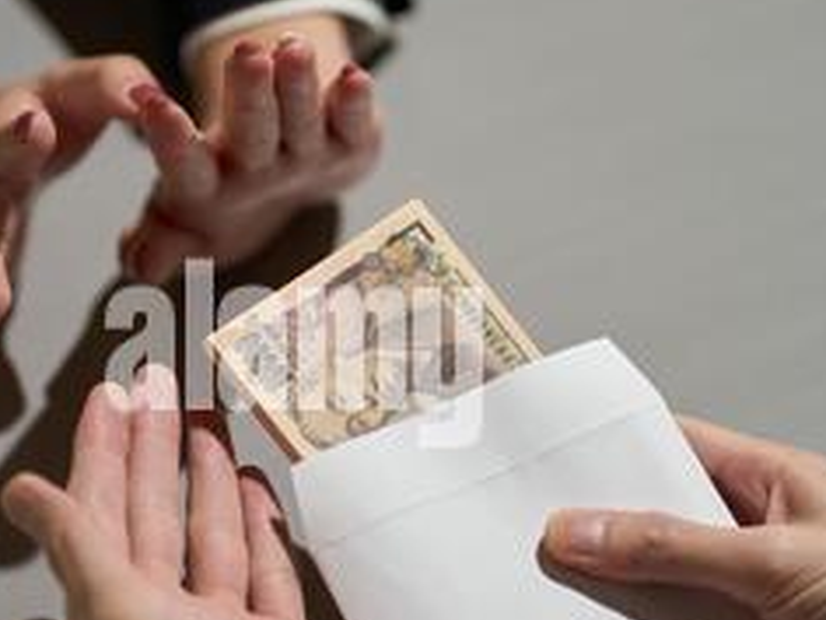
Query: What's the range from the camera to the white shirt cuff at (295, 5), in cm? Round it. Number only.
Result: 61
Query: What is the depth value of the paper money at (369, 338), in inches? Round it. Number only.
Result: 22
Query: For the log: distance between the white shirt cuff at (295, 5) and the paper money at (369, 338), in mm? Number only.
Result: 132
